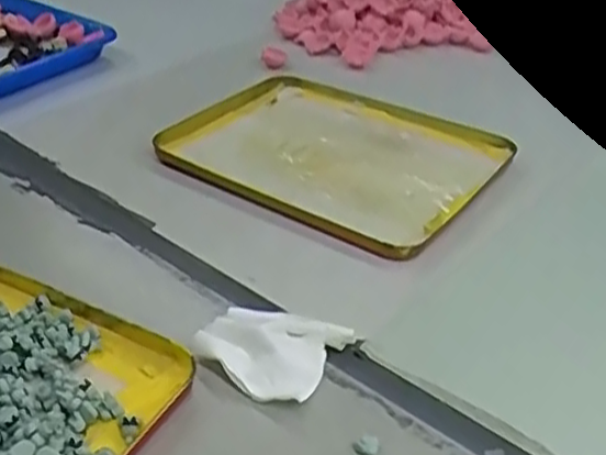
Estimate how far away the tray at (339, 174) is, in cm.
63.1
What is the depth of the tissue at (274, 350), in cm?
44.5
